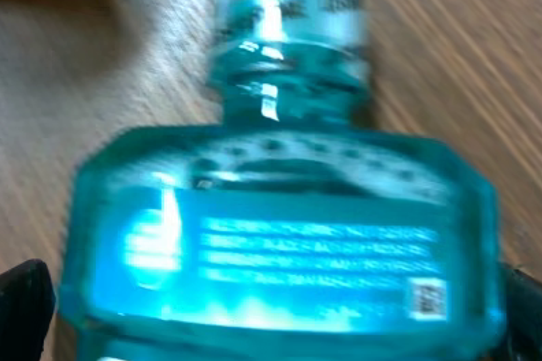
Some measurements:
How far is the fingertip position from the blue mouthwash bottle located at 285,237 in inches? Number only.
1.1
